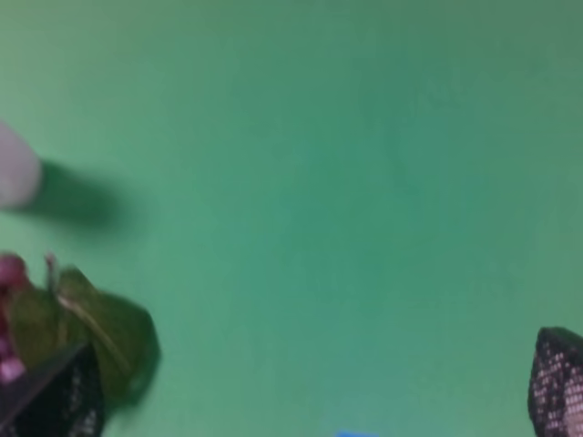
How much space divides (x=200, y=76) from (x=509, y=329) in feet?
0.814

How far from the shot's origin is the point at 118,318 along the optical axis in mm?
284

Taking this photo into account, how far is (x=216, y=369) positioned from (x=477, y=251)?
143mm

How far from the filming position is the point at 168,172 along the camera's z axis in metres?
0.335

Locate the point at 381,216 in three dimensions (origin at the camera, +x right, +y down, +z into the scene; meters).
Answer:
(0.050, -0.003, 0.298)

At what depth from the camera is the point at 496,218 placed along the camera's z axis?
287 mm

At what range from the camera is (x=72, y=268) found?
309mm

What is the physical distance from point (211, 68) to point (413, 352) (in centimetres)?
23.0

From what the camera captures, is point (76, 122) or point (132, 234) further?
point (76, 122)

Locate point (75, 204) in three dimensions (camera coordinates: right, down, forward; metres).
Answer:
(-0.130, -0.010, 0.334)

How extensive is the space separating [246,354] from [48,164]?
0.611 ft

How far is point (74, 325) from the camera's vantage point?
274 millimetres

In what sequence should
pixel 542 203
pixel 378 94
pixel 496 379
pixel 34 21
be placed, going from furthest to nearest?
pixel 34 21 → pixel 378 94 → pixel 542 203 → pixel 496 379

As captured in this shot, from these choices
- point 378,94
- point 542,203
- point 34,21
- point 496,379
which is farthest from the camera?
point 34,21

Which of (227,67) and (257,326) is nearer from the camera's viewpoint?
(257,326)

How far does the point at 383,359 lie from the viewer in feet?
0.852

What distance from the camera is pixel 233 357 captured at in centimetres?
27.1

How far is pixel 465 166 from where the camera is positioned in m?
0.306

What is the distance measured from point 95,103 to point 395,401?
272 millimetres

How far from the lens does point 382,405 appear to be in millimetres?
250

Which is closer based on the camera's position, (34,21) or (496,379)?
(496,379)

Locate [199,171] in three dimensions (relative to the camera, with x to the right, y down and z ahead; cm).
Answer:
(-5.4, -3.0, 33.2)

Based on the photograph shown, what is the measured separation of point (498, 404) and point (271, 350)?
0.105m
